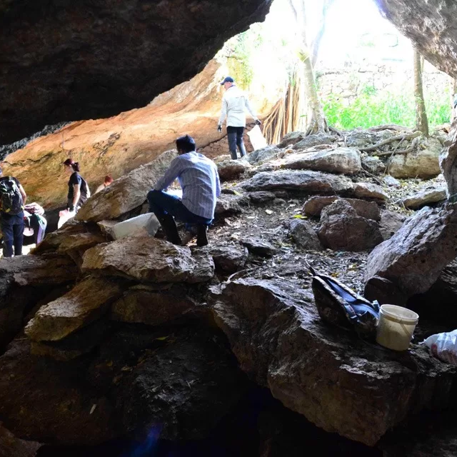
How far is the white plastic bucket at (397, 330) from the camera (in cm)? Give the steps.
Endpoints: (400, 306), (391, 349)
Actual span ≈ 29.4 cm
Span in the image = √((400 − 391)² + (349 − 306)²) = 44 px
Focal length ≈ 450 px
Distance = focal length × actual span / span in the image = 450 × 29.4 / 44 = 300.7 cm
